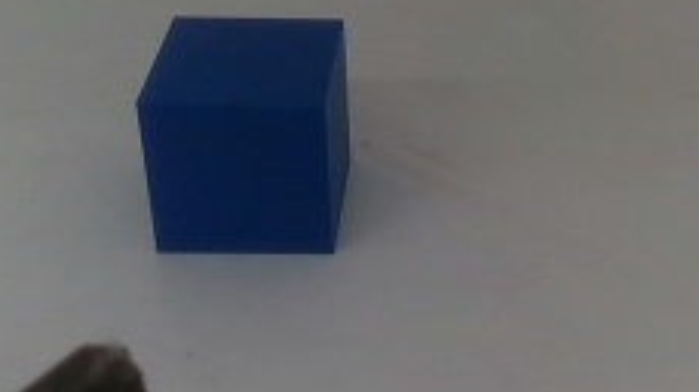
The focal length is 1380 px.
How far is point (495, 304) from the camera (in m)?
0.389
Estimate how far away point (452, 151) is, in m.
0.458
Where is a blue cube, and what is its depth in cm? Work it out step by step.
Pixel: (249, 136)
Edge pixels: (242, 19), (242, 252)
Apparent size = 252 − 19 = 233 px
Actual size ≈ 6.9 cm
Distance from the camera = focal length × actual size ÷ apparent size = 1380 × 6.9 ÷ 233 = 40.9 cm
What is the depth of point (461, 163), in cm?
45.3
